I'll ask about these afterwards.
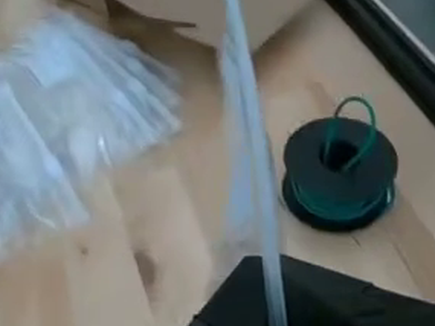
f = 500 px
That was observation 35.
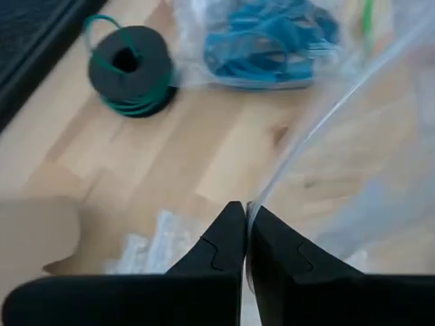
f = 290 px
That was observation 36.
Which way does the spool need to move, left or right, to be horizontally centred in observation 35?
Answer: left
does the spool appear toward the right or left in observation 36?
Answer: left
